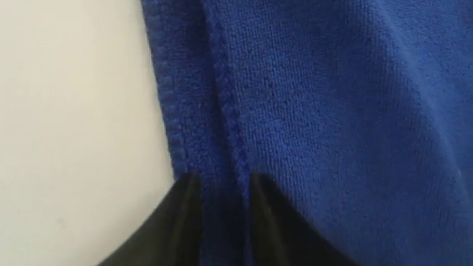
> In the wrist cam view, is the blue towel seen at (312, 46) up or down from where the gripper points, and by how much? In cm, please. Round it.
up 4 centimeters
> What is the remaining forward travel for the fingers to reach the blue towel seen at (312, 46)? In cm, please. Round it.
3 centimeters
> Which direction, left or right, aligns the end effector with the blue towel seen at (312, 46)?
right
